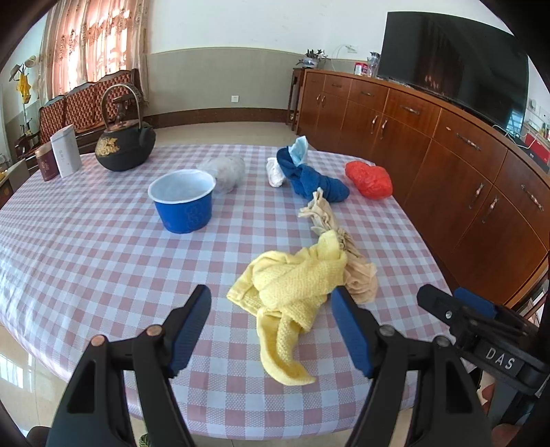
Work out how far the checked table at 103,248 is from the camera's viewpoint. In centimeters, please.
Around 21.2 centimeters.
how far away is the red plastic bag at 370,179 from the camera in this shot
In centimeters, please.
Around 30.9 centimeters.
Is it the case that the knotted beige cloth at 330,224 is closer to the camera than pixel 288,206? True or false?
True.
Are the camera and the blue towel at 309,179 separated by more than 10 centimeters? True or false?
True.
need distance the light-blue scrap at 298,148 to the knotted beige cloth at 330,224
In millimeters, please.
Around 152 millimeters.
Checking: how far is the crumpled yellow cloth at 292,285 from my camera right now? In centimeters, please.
Around 15.0 centimeters.
